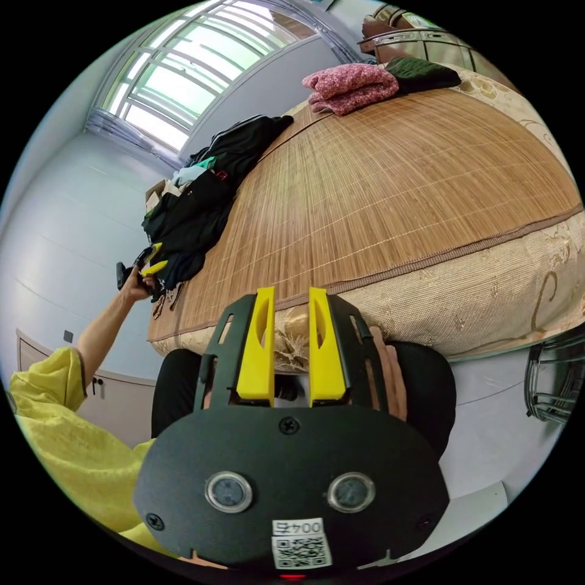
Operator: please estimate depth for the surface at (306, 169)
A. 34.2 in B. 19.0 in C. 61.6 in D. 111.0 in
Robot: B
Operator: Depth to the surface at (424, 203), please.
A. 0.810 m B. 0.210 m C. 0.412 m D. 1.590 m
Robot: B
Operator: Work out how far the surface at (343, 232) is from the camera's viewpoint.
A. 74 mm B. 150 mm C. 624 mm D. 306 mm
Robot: D
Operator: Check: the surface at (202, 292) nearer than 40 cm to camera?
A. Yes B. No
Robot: B
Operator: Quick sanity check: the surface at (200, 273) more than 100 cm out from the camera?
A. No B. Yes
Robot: A
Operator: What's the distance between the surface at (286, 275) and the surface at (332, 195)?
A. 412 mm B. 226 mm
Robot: B
